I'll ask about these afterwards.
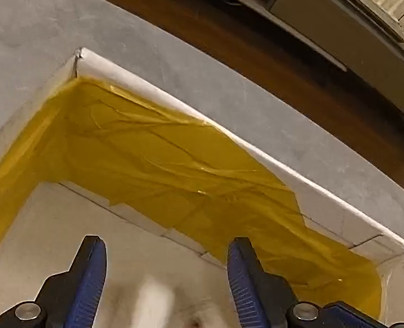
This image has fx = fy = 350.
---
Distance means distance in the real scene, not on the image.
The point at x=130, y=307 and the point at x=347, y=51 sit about 1.359 meters from each other.
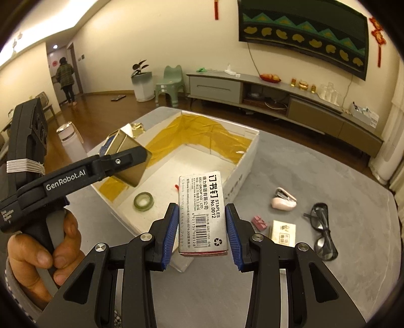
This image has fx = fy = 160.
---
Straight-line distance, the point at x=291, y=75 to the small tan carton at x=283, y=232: 1.686 meters.
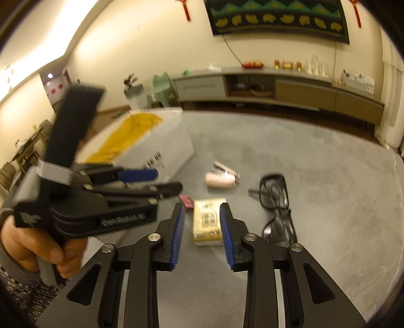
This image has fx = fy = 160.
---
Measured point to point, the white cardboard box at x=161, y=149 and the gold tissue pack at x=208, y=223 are 0.168 meters apart.
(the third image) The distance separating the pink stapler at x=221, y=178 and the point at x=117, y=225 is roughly 0.221 meters.
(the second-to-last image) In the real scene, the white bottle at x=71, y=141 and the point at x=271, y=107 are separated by 1.551 meters, point to point.
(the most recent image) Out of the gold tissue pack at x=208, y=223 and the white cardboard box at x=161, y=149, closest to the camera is the gold tissue pack.
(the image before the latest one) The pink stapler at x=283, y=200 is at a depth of 0.300 meters.
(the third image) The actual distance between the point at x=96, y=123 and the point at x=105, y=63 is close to 1.363 meters.
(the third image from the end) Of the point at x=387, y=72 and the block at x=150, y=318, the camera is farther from the point at x=387, y=72.
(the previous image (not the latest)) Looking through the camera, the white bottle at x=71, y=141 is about 0.360 meters away.
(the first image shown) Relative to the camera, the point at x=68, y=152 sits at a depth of 0.193 meters.
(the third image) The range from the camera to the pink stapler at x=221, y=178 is 0.291 meters.
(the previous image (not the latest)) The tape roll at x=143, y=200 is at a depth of 0.343 meters.
